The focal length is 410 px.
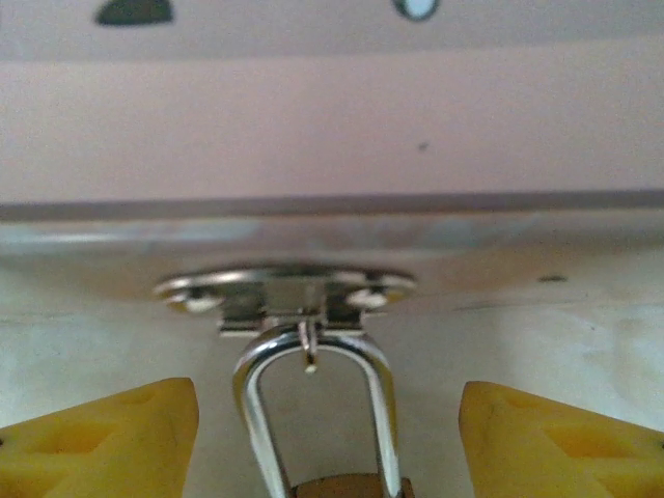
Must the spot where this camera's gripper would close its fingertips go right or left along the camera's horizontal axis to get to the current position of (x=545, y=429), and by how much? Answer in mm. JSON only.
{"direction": "right", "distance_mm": 37}

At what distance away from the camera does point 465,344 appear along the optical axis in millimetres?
109

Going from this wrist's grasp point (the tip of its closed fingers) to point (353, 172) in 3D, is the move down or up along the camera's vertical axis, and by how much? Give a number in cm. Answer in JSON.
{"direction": "up", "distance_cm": 4.3}

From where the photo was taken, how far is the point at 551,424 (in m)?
0.071

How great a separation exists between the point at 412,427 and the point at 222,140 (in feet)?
0.294

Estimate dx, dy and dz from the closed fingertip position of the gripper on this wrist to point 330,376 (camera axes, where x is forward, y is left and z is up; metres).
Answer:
(0.014, -0.001, 0.002)

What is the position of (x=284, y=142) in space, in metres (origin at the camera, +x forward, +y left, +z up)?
(0.044, 0.004, 0.012)

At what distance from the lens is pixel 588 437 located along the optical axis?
0.071m

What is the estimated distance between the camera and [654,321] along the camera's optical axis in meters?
0.111

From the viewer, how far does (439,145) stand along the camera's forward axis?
0.143 feet

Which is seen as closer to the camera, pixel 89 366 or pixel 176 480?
pixel 176 480

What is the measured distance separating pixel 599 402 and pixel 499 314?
33 millimetres

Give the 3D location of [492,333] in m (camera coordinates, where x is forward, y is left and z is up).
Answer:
(0.110, -0.045, -0.022)

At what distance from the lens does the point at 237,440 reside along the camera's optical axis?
10.4 cm

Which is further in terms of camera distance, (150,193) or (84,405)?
(84,405)

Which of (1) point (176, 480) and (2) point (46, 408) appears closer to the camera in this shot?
(1) point (176, 480)

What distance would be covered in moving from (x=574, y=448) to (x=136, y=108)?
0.088 m

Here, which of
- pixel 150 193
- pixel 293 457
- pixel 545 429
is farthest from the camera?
pixel 293 457

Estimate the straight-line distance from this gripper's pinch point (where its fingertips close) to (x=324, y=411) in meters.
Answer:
0.014

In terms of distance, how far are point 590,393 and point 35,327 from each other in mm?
151

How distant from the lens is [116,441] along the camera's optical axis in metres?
0.065

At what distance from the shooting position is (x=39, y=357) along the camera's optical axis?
0.358 feet

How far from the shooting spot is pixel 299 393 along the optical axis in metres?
0.107

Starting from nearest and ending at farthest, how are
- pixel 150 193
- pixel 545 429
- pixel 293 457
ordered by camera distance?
pixel 150 193
pixel 545 429
pixel 293 457

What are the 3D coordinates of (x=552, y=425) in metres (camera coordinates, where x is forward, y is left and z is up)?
(0.071, -0.040, -0.030)

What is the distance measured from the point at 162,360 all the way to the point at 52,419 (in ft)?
0.124

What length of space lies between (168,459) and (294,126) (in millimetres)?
71
